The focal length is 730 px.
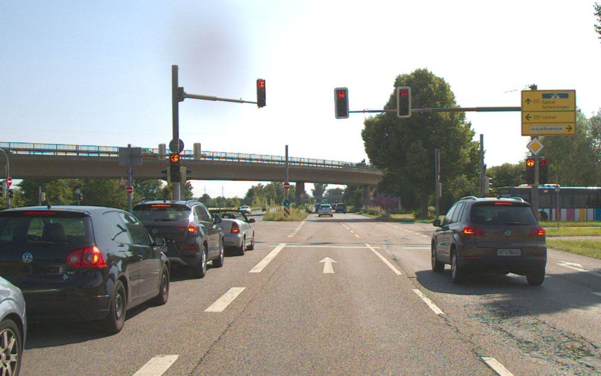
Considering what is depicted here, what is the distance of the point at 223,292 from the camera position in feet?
41.8

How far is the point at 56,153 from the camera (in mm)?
77590

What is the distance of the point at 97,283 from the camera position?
27.3ft

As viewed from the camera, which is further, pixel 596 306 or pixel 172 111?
pixel 172 111

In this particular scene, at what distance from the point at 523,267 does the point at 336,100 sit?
69.2 feet

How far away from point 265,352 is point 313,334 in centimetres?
109

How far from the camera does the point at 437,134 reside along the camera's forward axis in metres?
72.8

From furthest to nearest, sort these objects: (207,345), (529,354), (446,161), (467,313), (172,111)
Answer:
(446,161) → (172,111) → (467,313) → (207,345) → (529,354)

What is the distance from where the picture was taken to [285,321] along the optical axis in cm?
965

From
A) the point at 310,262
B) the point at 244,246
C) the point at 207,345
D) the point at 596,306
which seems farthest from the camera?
the point at 244,246

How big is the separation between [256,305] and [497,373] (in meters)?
5.16

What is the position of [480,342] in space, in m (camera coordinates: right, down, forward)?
(2.00, 1.63, 8.00)

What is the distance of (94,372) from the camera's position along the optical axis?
6689mm

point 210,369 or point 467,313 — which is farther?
point 467,313

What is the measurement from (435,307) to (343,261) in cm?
870

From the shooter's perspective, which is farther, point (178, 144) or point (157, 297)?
point (178, 144)

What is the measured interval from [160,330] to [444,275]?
8.61 metres

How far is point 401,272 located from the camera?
54.3ft

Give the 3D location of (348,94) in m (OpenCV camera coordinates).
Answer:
(2.23, -4.12, 33.65)

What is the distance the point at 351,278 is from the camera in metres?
15.1

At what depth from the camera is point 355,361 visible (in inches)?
278

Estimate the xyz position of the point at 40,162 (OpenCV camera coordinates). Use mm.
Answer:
(-26461, -2419, 76295)

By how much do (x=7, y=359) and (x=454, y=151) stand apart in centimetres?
6841
